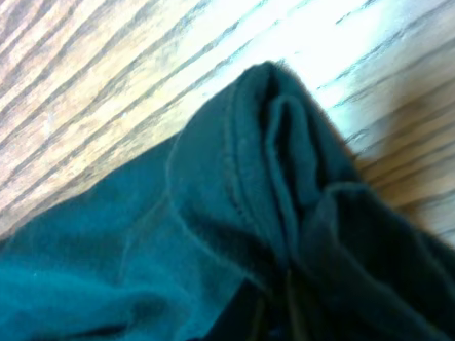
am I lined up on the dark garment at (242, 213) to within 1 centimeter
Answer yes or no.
No
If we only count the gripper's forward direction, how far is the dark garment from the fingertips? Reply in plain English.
It's 0.9 centimeters.
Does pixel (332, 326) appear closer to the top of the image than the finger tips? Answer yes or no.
No.
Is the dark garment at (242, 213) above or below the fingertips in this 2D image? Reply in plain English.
In the 2D image, the dark garment at (242, 213) is above the fingertips.
